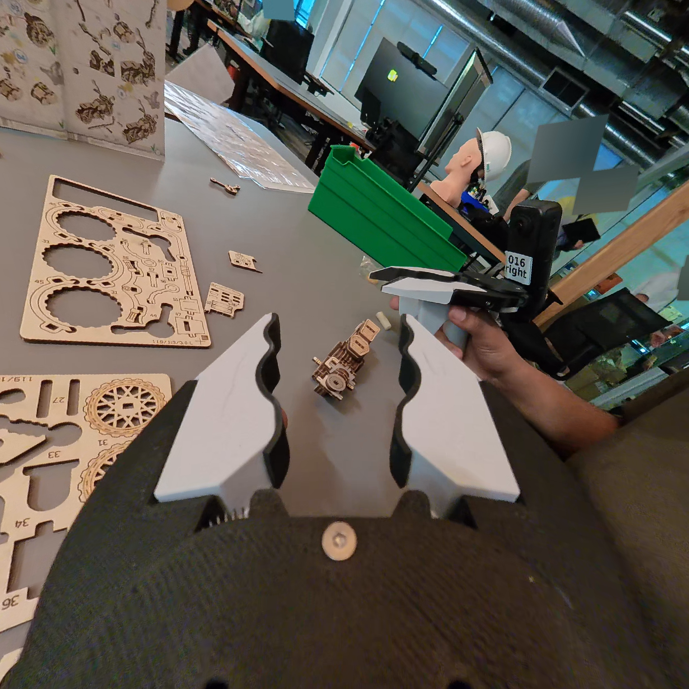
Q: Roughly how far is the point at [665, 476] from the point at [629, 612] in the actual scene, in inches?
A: Estimated: 8.8 inches.
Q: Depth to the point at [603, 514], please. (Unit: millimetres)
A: 194 millimetres.
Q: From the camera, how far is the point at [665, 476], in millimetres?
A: 190 millimetres, roughly.
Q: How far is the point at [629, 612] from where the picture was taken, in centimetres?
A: Looks like 4.6 centimetres.
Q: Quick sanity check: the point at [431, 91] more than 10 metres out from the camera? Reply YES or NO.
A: NO
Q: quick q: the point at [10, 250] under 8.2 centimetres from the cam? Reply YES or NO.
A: NO
